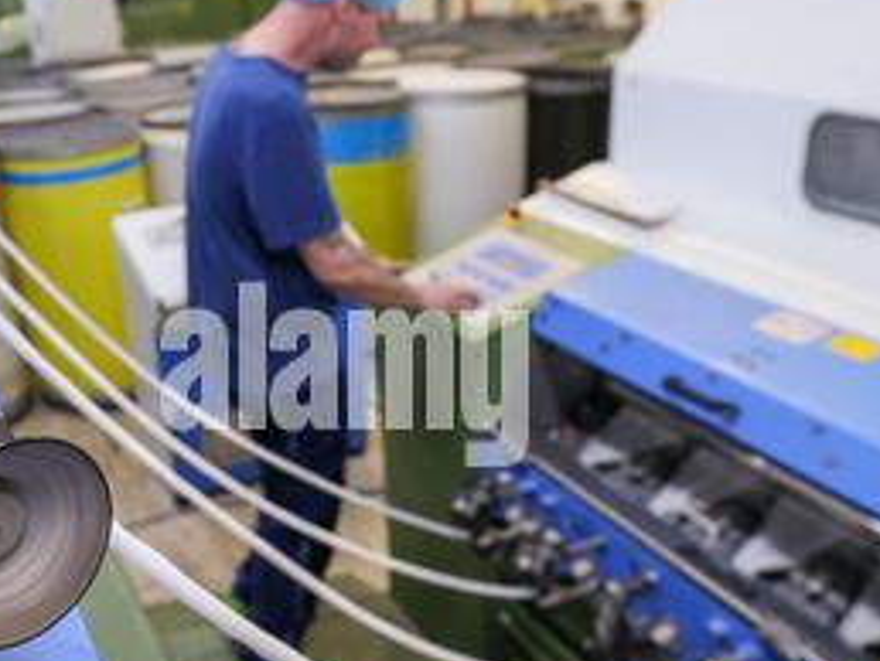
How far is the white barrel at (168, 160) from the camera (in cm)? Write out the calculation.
Edges: (167, 104), (159, 205)
True size ≈ 31.1 cm
Size in pixels = √((167 − 159)² + (205 − 104)²) = 101 px
Focal length ≈ 1010 px
Distance = focal length × true size ÷ size in pixels = 1010 × 31.1 ÷ 101 = 311.0 cm
